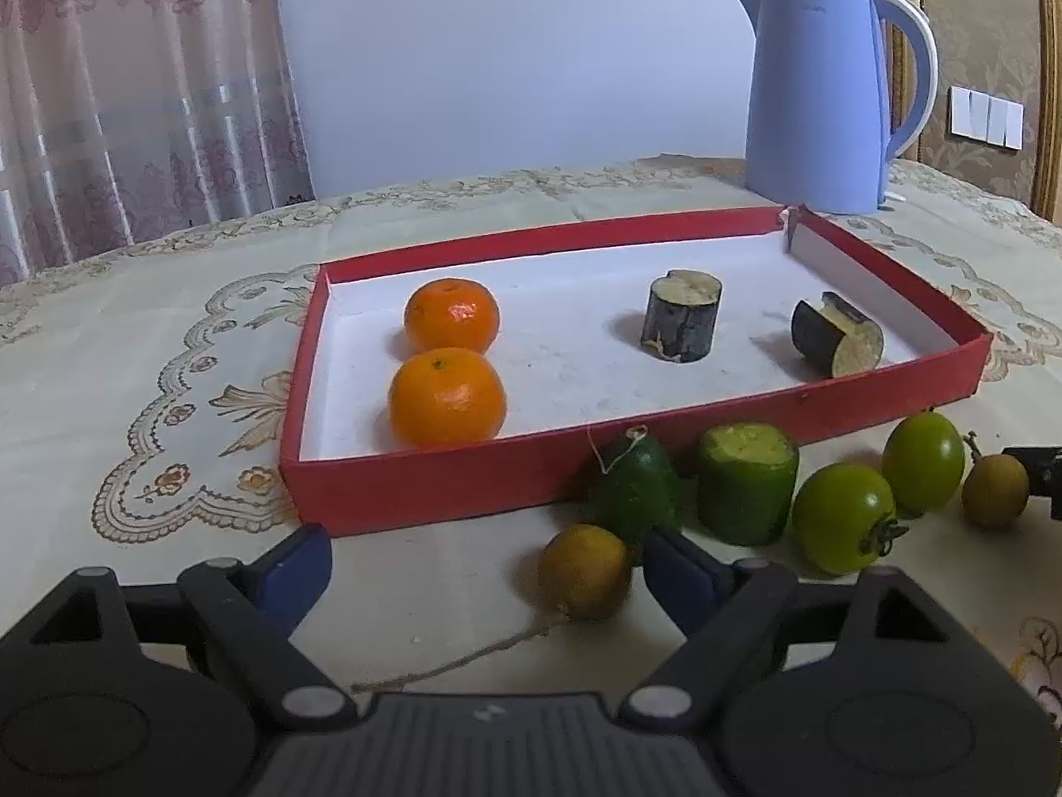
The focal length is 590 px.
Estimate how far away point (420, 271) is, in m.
0.340
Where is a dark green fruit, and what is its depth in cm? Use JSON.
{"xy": [636, 488], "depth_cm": 16.7}
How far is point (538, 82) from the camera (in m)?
1.070
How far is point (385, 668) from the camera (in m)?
0.150
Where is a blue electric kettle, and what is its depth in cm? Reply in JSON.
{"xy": [827, 97], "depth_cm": 43.6}
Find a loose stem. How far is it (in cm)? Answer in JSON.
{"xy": [469, 660], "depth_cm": 15.1}
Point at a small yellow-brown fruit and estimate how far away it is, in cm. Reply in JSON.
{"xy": [584, 572], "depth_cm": 15.0}
